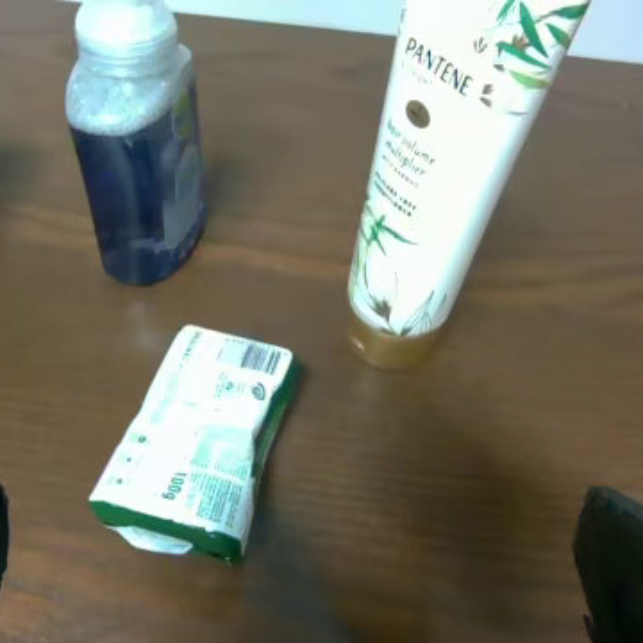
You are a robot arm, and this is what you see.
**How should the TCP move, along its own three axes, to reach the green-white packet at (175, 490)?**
You'd move 1.5 inches to the left, 2.5 inches down and 3.3 inches forward.

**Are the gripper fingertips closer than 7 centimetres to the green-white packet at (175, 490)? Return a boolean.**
false

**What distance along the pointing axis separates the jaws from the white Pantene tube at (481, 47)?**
4.4 inches along the approach axis.

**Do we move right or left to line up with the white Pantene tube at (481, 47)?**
Right, judging by the image.

